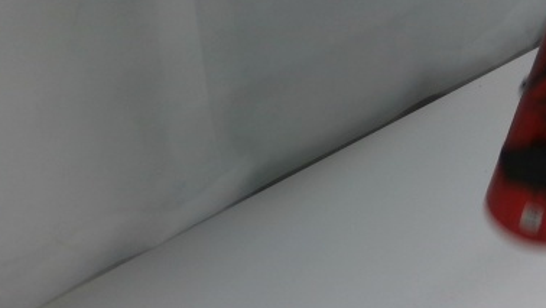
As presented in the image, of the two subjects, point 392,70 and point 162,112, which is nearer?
point 162,112

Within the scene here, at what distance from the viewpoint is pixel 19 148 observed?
443mm

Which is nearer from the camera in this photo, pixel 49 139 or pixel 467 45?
pixel 49 139

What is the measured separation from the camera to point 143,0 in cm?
44.0

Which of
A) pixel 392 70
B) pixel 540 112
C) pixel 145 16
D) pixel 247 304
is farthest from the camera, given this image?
pixel 392 70

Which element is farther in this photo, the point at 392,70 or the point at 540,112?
the point at 392,70

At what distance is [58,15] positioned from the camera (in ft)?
1.35

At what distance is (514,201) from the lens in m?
0.31

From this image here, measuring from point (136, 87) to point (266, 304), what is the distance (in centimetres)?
19.5

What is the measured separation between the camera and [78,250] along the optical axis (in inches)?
20.36

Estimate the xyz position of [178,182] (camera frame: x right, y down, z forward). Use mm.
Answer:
(-79, 24, 545)

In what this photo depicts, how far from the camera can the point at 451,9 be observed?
0.65 metres

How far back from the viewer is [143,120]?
492 mm

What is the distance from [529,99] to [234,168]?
1.037 ft

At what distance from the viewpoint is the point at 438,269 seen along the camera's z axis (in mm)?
503

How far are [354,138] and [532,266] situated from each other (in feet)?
0.73

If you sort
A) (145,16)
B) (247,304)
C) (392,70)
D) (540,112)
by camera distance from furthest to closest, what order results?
(392,70), (247,304), (145,16), (540,112)

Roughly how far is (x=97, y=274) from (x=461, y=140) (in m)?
0.34

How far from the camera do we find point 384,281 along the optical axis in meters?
0.51

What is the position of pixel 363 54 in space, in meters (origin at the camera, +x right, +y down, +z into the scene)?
(0.083, -0.092, 0.603)

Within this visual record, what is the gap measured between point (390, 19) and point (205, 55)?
0.650 ft

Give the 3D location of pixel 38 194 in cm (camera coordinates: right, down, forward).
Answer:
(-17.0, 2.9, 47.1)

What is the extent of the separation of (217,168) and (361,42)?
175 mm
